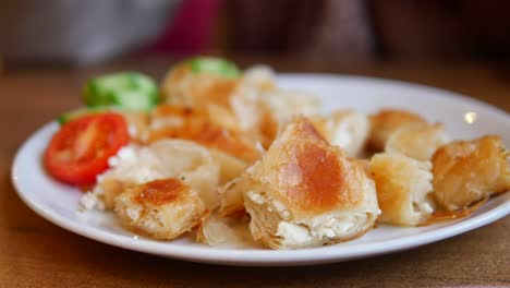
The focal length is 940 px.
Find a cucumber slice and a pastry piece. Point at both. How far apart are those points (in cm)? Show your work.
Cucumber slice: at (122, 91), depth ≈ 54.7 cm
Pastry piece: at (307, 192), depth ≈ 37.4 cm
Difference in the image plane ≈ 11.0 cm
Depth difference = 54.7 − 37.4 = 17.3 cm
Straight-line distance = √(difference in the image plane² + depth difference²) = √(11.0² + 17.3²) = 20.5 cm
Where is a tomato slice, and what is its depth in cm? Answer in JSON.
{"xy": [85, 147], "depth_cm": 46.5}
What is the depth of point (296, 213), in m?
0.370
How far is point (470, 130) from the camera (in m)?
0.501
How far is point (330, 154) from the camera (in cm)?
38.6
